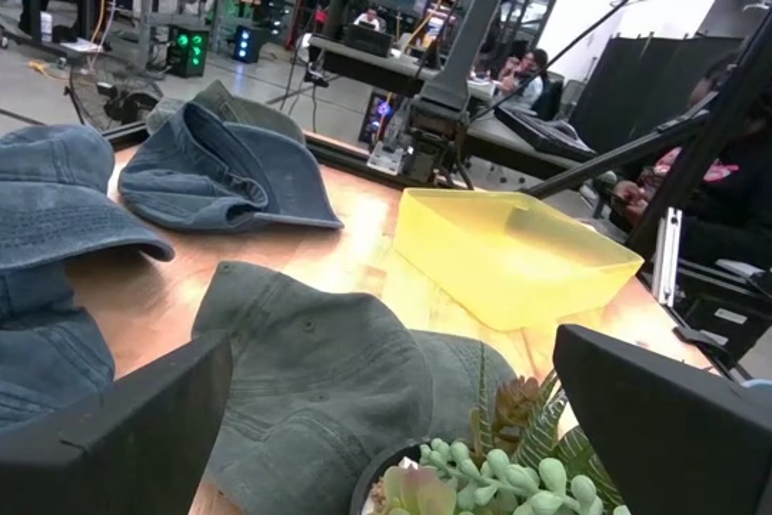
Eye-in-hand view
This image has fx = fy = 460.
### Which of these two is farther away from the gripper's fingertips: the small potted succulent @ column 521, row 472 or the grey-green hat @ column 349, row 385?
The grey-green hat

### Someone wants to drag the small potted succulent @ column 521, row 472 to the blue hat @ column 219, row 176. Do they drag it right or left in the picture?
Left

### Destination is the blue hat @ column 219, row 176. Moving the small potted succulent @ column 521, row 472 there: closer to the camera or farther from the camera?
Farther

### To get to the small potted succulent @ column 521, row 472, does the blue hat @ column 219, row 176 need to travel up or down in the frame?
Down

